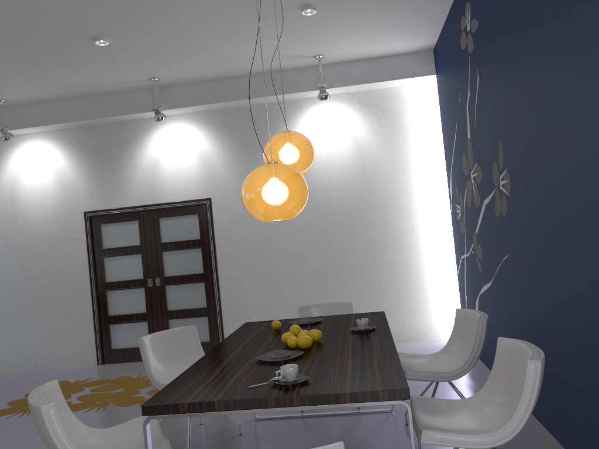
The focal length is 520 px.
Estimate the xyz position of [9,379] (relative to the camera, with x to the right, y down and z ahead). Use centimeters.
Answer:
(-368, 197, 657)

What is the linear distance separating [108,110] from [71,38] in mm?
1808

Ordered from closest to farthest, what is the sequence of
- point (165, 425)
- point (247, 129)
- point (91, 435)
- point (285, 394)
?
point (285, 394), point (91, 435), point (165, 425), point (247, 129)

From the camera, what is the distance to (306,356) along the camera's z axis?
111 inches

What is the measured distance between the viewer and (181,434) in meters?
4.03

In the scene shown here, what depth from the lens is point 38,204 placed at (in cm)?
705

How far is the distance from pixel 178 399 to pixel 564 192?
7.20 ft

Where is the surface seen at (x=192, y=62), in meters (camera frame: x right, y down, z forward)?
(-1.20, -1.81, 5.82)

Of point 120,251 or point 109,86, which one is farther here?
point 120,251

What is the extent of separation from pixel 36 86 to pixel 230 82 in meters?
2.26

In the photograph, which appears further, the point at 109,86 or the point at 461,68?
the point at 109,86

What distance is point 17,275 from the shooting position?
278 inches

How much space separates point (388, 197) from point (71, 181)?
13.9 feet

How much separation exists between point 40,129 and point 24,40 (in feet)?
7.57

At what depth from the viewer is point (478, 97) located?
4329mm

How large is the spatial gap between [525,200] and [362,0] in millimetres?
2441

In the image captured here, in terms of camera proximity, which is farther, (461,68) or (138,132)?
(138,132)

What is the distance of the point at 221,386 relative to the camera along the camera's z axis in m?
2.37

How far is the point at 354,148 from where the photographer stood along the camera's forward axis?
21.6 ft

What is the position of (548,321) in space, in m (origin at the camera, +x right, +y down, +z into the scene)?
(1.53, 0.60, 3.18)

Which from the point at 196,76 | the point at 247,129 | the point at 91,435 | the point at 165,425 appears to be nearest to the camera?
the point at 91,435

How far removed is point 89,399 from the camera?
5.26m

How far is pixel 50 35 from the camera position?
15.7 feet
